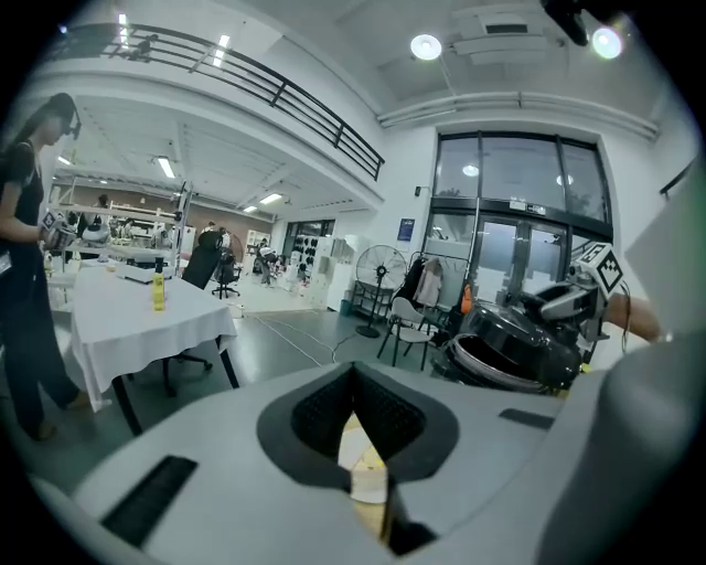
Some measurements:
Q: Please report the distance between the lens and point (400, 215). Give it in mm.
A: 3140
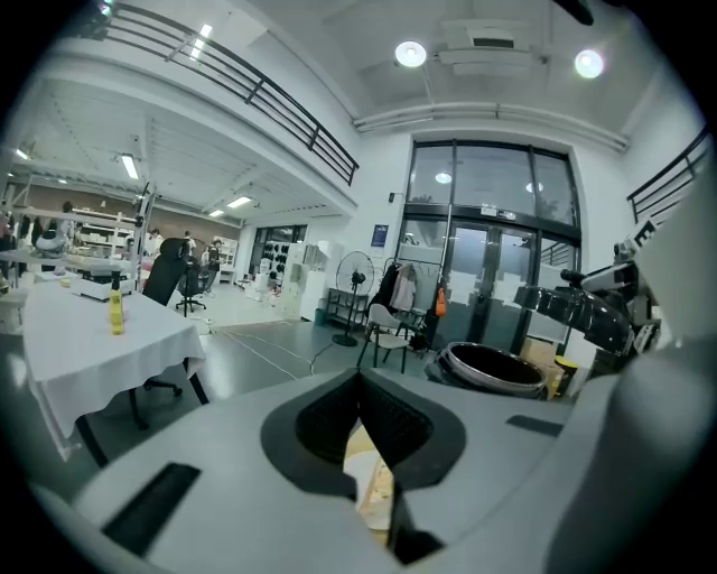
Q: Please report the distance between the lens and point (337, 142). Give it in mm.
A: 2751
